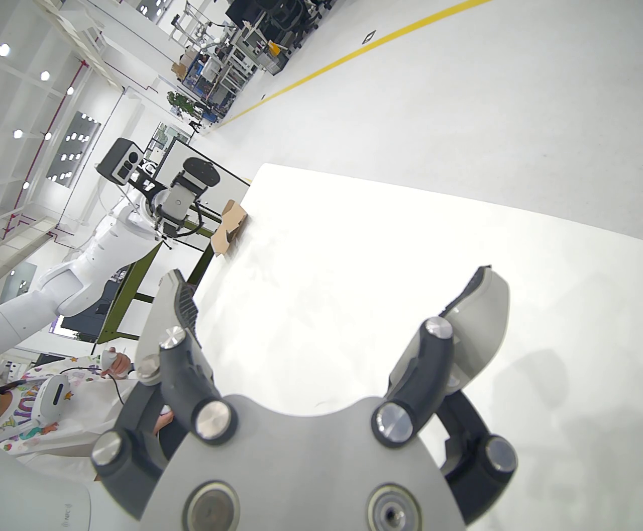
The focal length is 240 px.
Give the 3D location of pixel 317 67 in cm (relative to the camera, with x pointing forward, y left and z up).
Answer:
(242.9, 0.1, 187.8)

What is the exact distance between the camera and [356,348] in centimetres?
28.6

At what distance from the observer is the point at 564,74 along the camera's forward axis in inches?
30.35

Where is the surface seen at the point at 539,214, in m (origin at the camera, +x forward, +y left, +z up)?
(0.195, -0.192, 0.029)

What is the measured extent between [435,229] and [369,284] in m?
0.103

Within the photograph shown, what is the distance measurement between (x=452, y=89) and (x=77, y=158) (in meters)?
6.574

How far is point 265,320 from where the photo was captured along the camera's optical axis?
0.453 meters

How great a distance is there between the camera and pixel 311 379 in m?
0.322

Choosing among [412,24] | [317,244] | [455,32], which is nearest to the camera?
[317,244]

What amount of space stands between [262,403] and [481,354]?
400mm

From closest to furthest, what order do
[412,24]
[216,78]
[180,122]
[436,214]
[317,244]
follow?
[436,214], [317,244], [412,24], [216,78], [180,122]

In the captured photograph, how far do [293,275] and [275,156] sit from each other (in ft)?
7.012

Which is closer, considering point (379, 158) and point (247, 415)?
point (247, 415)

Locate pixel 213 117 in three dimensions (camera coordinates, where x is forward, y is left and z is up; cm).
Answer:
(433.0, 190.5, 241.8)

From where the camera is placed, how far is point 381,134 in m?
1.387

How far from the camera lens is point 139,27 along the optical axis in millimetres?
3632

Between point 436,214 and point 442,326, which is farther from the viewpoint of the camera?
point 436,214

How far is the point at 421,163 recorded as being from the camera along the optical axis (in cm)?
110.7

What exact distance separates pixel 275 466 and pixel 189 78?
524.0 centimetres

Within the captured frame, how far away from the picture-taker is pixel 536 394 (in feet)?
0.515

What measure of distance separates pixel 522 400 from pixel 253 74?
5.137 m

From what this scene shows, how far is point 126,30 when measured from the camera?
3558 mm

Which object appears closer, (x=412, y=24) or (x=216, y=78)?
(x=412, y=24)
